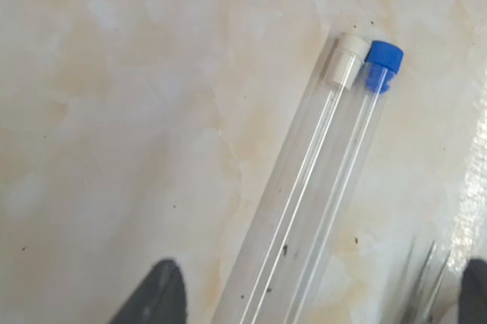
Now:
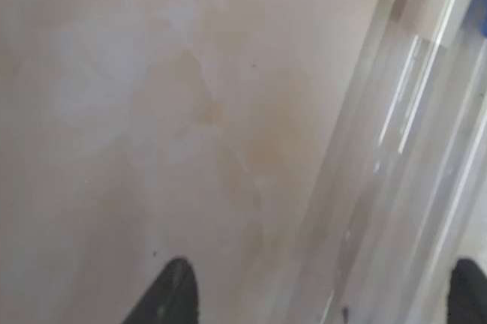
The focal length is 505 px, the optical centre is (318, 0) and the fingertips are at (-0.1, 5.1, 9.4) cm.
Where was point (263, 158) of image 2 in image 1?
[245, 151]
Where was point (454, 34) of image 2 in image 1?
[351, 83]
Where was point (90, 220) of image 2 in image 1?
[138, 183]
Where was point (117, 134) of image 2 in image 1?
[162, 130]
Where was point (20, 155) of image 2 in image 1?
[101, 140]
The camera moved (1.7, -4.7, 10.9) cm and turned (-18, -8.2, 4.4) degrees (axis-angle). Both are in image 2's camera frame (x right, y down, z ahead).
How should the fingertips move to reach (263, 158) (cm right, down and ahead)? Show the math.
In image 1: (245, 151)
Lens distortion: small
With the camera's turn undone = (245, 151) rotated by (18, 8.2, -4.4) degrees = (325, -10)
Shift in y = -10 - 158 = -168 px
Pixels from centre = -10 - 0 = -10 px
Depth = (focal length × move down - pixels from centre × move ahead) / shift = (505 × (-4.7) - (-10) × 10.9) / (-168) = (-2373.5 - (-109)) / (-168) = -2264.5 / (-168) = 13.5 cm
Right of the camera ≈ -1.5 cm
Down from the camera ≈ 4.0 cm
From the fingertips = (right, down, depth) - fingertips = (-1.5, 4.0, 13.5) - (-0.1, 5.1, 9.4) = (-1.4, -1.1, 4.1) cm
Would closing now pinch that exact spot? no
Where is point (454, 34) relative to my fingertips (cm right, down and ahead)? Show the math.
In image 1: (351, 83)
Lens distortion: small, but non-square pixels can throw off triangulation
Depth by eye ≈ 12.5 cm
Right of the camera = (x - centre x) × depth / focal length = (454 - 318) × 12.5 / 505 = 3.4 cm
Down from the camera = (y - centre y) × depth / focal length = (34 - 0) × 12.5 / 505 = 0.8 cm
From the fingertips = (right, down, depth) - fingertips = (3.4, 0.8, 12.5) - (-0.1, 5.1, 9.4) = (3.5, -4.3, 3.1) cm
Would closing now pinch that exact spot? no
